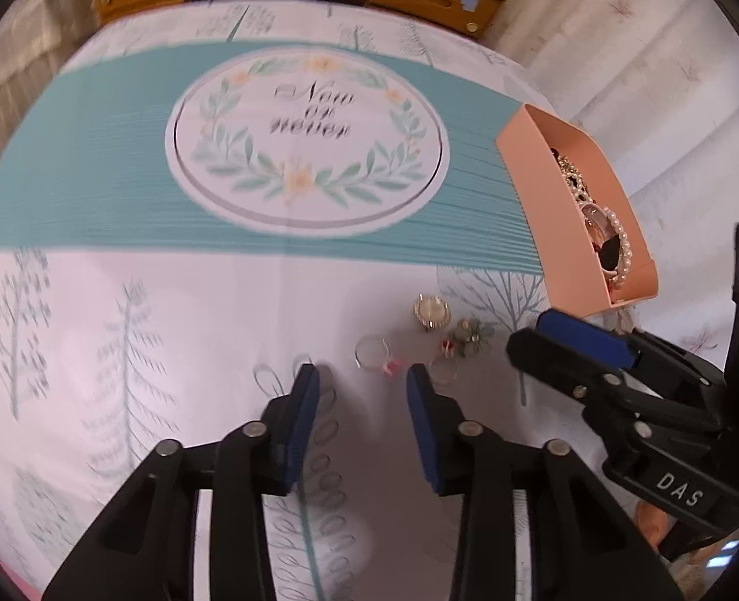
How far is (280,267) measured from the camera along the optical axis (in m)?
0.141

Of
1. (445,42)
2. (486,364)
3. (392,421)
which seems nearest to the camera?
(392,421)

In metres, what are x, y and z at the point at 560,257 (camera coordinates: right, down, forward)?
(0.130, -0.028, 0.174)

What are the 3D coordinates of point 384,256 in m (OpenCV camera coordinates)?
(0.008, -0.024, 0.159)

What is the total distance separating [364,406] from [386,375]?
0.061 ft

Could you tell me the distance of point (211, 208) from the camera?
5.48 inches

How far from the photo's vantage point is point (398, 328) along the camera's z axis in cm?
14.9

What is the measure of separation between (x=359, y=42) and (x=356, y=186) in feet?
0.662

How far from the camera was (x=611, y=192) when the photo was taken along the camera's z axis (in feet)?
0.709

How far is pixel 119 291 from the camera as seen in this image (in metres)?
0.113

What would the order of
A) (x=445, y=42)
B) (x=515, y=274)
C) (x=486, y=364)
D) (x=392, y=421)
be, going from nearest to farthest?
(x=392, y=421) < (x=486, y=364) < (x=515, y=274) < (x=445, y=42)

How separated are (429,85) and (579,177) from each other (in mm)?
169

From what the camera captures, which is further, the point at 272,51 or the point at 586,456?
the point at 272,51

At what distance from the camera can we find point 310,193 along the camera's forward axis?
6.19 inches

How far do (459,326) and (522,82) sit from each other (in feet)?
1.287

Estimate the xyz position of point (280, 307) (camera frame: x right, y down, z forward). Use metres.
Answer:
(-0.041, 0.003, 0.136)

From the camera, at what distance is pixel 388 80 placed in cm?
21.0

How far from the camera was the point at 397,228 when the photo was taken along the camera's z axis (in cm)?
16.6

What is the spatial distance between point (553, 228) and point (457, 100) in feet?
0.503

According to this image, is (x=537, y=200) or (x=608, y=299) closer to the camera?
(x=608, y=299)

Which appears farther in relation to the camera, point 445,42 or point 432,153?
point 445,42

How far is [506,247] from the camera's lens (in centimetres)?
18.7

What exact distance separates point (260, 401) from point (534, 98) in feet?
1.476
